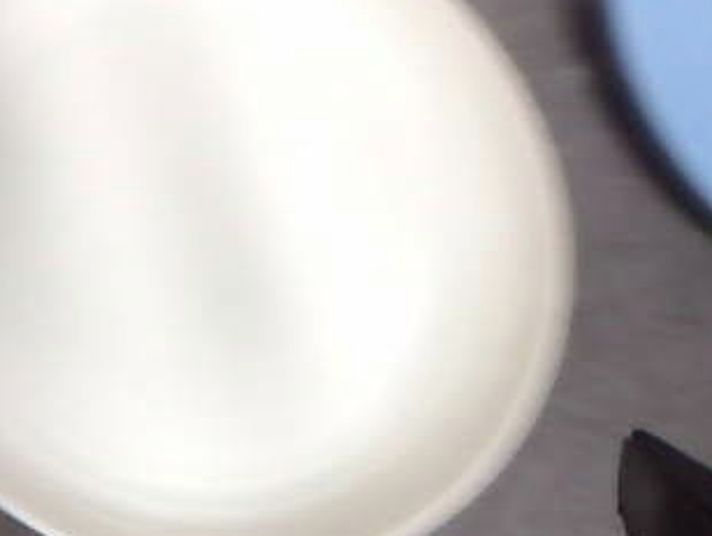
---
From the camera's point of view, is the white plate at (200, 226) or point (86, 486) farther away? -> the white plate at (200, 226)
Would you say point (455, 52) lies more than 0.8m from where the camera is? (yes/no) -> no
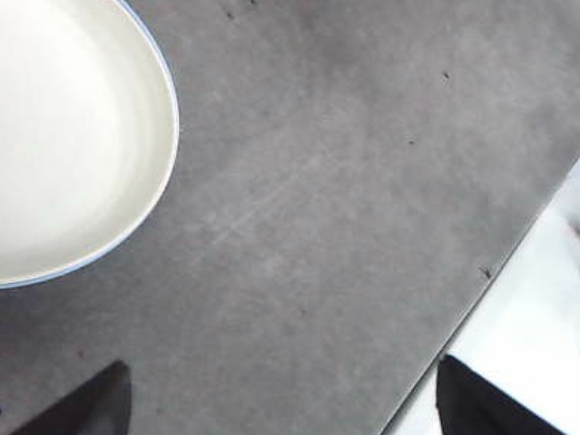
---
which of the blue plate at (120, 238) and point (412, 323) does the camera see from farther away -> point (412, 323)
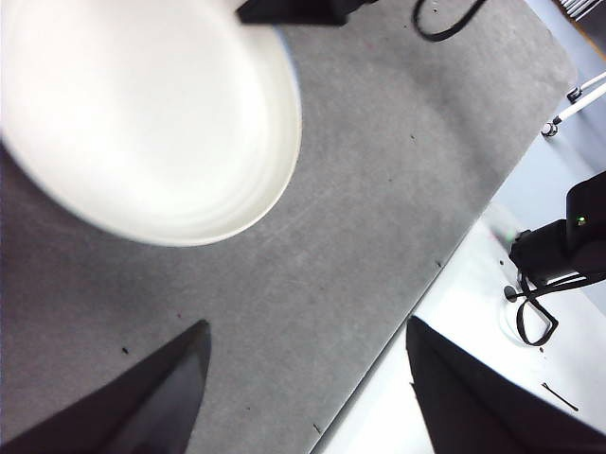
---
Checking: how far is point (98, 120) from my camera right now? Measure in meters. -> 0.276m
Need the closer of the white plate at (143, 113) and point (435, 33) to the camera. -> the white plate at (143, 113)
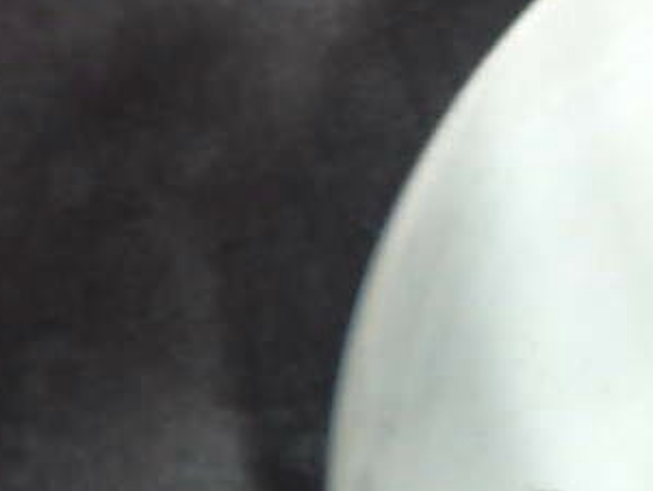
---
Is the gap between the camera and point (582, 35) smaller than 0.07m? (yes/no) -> no
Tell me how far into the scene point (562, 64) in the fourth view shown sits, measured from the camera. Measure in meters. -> 0.165m
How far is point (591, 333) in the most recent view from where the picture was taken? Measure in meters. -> 0.171m
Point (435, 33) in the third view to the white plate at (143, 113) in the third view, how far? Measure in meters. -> 0.495m
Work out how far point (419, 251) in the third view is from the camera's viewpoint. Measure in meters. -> 0.461m
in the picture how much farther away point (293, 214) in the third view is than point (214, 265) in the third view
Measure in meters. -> 0.054m
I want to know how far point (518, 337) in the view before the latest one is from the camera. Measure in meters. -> 0.478m
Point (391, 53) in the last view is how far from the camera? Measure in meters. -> 0.173m
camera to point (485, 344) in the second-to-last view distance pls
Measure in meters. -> 0.452m
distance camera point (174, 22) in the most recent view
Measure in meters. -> 0.164m
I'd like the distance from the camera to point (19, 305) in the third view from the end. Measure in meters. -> 0.321m
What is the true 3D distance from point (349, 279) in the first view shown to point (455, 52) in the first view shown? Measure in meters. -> 0.082m
